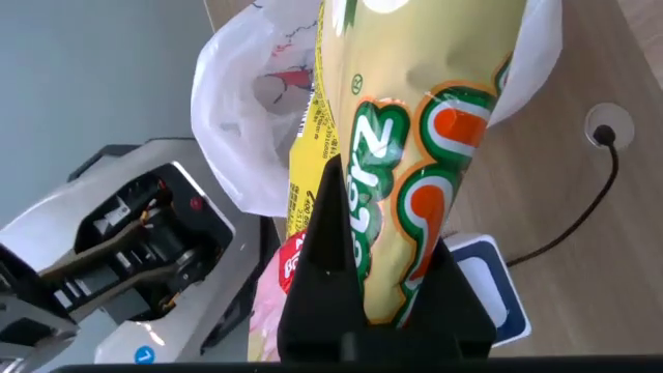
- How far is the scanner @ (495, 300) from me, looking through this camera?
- 293 millimeters
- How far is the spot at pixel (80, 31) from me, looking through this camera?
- 1135 millimeters
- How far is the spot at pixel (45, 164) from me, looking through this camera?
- 1091 millimeters
